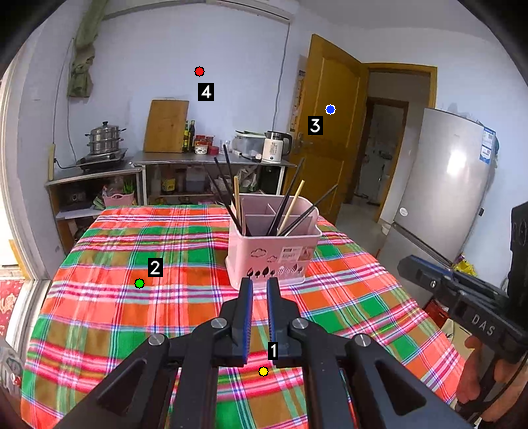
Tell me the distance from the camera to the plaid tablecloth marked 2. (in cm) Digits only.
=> 29.8
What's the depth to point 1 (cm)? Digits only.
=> 21.6
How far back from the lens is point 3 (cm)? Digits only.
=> 151.0
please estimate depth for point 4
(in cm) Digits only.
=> 122.2
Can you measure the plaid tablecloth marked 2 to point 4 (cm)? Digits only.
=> 170.9
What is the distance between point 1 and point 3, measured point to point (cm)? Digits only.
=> 191.1
